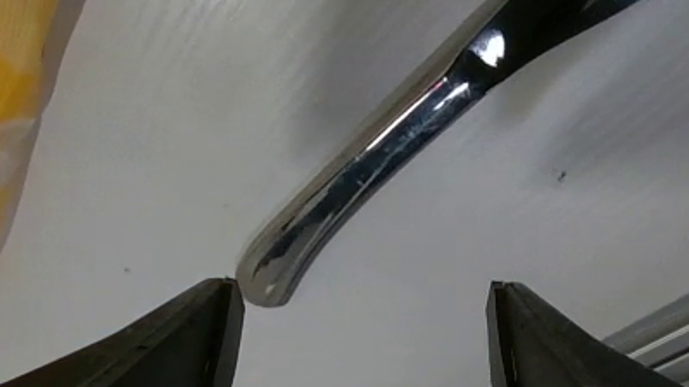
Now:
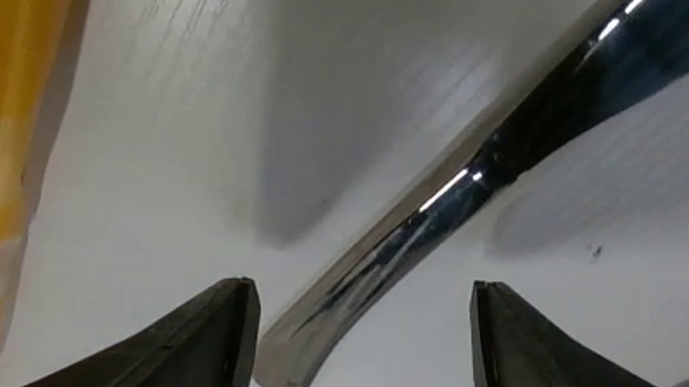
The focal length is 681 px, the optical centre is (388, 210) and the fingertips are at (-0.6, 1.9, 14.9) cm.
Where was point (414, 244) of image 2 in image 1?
[396, 152]
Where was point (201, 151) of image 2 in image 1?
[206, 46]
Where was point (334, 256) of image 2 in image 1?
[321, 161]
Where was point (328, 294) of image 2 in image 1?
[313, 200]
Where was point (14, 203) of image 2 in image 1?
[34, 74]
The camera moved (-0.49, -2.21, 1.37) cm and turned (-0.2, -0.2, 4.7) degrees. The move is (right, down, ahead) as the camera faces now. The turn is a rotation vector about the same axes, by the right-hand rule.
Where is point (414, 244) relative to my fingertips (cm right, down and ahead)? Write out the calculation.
In image 1: (396, 152)
Lens distortion: small
Without the rotation = (396, 152) rotated by (0.2, 0.2, -4.7) degrees = (393, 149)
Disparity in y = 149 - 244 = -95 px
Pixels from centre = 149 - 210 = -61 px
Depth = (focal length · move down - pixels from centre · move ahead) / disparity = (681 · (-2.21) - (-61) · 1.37) / (-95) = (-1505.01 - (-83.57)) / (-95) = -1421.44 / (-95) = 15.0 cm
Right of the camera = (x - centre x) · depth / focal length = (414 - 388) · 15.0 / 681 = 0.6 cm
Down from the camera = (y - centre y) · depth / focal length = (244 - 210) · 15.0 / 681 = 0.7 cm
Offset = (right, down, depth) - fingertips = (0.6, 0.7, 15.0) - (-0.6, 1.9, 14.9) = (1.2, -1.2, 0.1) cm
Between the fingers? maybe
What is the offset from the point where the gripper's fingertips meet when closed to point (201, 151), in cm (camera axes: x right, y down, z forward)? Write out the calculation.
In image 1: (206, 46)
Lens distortion: small
Without the rotation = (206, 46) rotated by (0.2, 0.2, -4.7) degrees = (195, 59)
Disparity in y = 59 - 151 = -92 px
Pixels from centre = 59 - 210 = -151 px
Depth = (focal length · move down - pixels from centre · move ahead) / disparity = (681 · (-2.21) - (-151) · 1.37) / (-92) = (-1505.01 - (-206.87)) / (-92) = -1298.14 / (-92) = 14.1 cm
Right of the camera = (x - centre x) · depth / focal length = (201 - 388) · 14.1 / 681 = -3.9 cm
Down from the camera = (y - centre y) · depth / focal length = (151 - 210) · 14.1 / 681 = -1.2 cm
Offset = (right, down, depth) - fingertips = (-3.9, -1.2, 14.1) - (-0.6, 1.9, 14.9) = (-3.3, -3.1, -0.8) cm
Between the fingers? no
